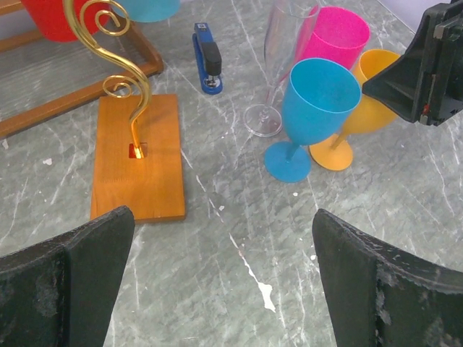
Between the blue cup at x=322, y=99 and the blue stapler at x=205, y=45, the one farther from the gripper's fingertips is the blue stapler.
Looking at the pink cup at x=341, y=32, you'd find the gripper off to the left in this shot.
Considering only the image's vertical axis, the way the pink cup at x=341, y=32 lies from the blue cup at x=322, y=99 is up.
